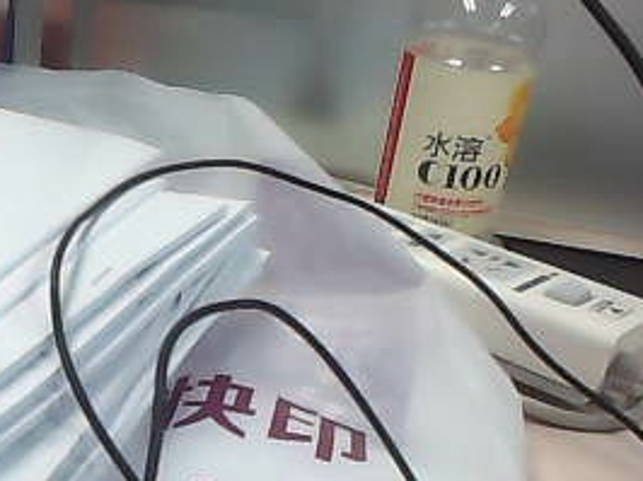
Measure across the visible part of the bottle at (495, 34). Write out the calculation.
True size ≈ 5.4 cm
Endpoints: (424, 17), (537, 45)
Apparent size = √((537 − 424)² + (45 − 17)²) = 116 px
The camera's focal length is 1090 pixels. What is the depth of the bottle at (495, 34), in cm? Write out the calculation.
Distance from the camera = focal length × true size / apparent size = 1090 × 5.4 / 116 = 50.7 cm
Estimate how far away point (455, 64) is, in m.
0.518
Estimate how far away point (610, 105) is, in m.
0.625
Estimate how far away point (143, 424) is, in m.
0.342
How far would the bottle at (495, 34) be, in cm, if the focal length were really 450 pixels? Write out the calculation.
Distance from the camera = focal length × true size / apparent size = 450 × 5.4 / 116 = 20.9 cm
